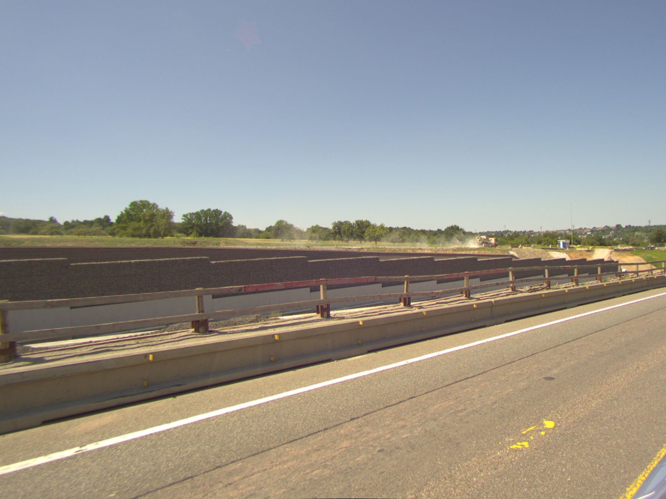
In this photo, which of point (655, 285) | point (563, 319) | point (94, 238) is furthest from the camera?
point (94, 238)

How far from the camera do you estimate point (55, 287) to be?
29.4 meters

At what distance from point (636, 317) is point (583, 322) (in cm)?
160

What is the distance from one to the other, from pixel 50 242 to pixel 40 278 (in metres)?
56.2

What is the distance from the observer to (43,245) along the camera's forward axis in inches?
2685

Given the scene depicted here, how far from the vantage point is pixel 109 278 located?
31.3m

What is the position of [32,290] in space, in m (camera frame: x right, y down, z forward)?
(-20.06, 2.66, 28.60)

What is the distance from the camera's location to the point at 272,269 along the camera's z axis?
1554 inches

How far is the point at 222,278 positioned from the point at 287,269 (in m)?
6.52

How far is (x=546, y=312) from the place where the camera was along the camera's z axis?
32.5ft

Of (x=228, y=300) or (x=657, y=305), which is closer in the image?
(x=657, y=305)

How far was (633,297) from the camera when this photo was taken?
12464 millimetres

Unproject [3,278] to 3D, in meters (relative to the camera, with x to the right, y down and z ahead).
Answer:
(-21.23, 1.79, 27.67)

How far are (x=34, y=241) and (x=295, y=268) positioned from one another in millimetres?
59474

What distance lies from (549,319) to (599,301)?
4.50 metres

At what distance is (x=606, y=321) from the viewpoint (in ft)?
27.0

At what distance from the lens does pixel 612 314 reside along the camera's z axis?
30.3 ft

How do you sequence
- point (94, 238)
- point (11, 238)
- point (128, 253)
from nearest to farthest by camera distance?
point (11, 238), point (128, 253), point (94, 238)

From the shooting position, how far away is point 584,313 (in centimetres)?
947

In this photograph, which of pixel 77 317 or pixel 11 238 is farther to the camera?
pixel 11 238

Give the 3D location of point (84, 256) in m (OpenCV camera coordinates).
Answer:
(-41.77, 1.10, 71.60)

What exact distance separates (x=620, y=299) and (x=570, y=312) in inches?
155

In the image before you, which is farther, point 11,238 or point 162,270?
point 11,238
